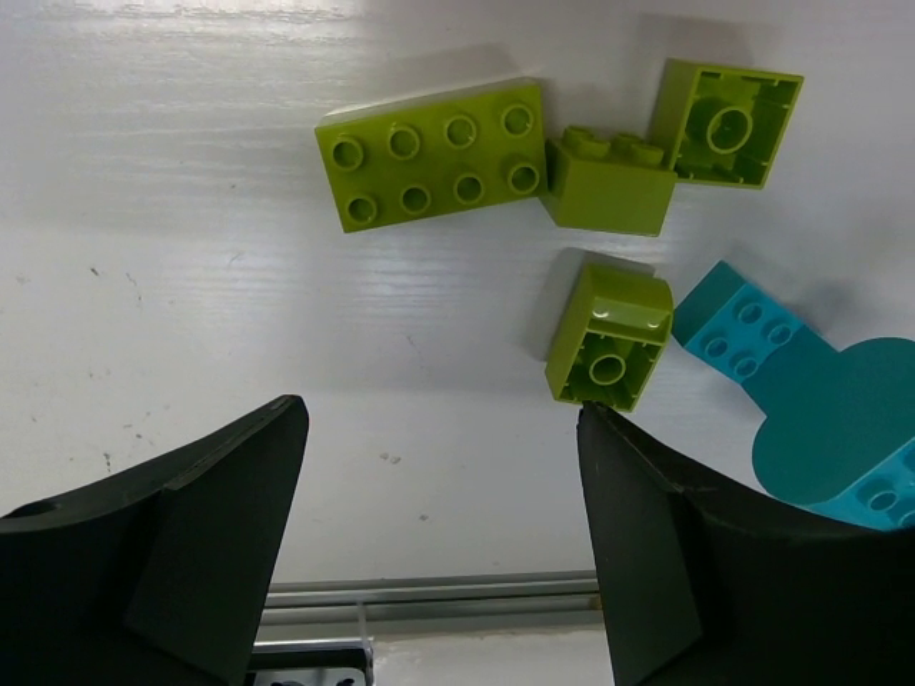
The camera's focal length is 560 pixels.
The left-right offset of the lime green brick at pixel x=615, y=327 with respect to the end effector is 60 millimetres right.
Measured along the approach axis, the fingertips are short of the lime green brick at pixel x=615, y=327 by 46 millimetres.
